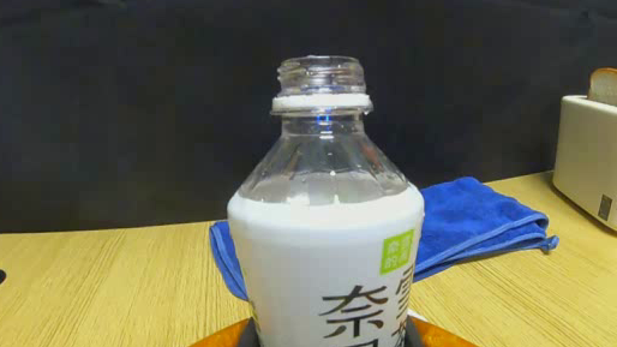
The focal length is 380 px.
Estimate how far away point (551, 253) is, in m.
0.346
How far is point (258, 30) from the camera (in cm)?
39.8
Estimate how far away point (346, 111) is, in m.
0.103
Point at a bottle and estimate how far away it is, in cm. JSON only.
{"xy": [329, 297], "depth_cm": 9.1}
